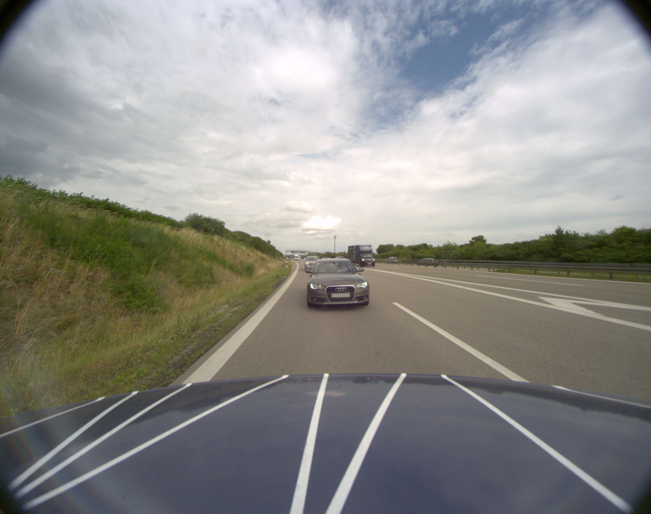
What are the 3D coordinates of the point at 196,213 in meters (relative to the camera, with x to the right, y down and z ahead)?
(-27.69, -9.79, 48.42)

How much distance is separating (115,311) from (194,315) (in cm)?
214

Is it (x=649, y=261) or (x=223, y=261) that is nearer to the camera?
(x=223, y=261)

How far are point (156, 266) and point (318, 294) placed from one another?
29.0 feet

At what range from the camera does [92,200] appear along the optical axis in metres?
19.8

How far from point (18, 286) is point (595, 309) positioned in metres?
15.2

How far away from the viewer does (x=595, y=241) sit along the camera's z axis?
29.4m

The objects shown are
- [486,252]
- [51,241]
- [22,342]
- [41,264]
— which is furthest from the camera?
[486,252]

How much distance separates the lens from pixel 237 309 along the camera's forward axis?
7.86m

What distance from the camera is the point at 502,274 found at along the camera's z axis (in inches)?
691

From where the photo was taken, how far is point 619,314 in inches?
227

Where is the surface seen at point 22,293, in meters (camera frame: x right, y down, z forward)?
(-7.59, 0.84, 5.70)

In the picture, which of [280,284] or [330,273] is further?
[280,284]

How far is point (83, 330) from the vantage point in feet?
18.6

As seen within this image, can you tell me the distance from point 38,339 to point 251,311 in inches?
176

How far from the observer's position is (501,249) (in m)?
41.0

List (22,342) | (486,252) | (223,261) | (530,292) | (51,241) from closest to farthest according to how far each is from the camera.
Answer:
(22,342) < (51,241) < (530,292) < (223,261) < (486,252)

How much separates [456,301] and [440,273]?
43.4 ft

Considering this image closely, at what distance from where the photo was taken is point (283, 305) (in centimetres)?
800

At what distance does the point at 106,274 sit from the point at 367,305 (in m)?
9.26

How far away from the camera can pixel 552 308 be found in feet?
21.4

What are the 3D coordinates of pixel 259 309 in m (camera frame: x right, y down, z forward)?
(-2.15, 1.61, 7.34)

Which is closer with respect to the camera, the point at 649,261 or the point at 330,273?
the point at 330,273
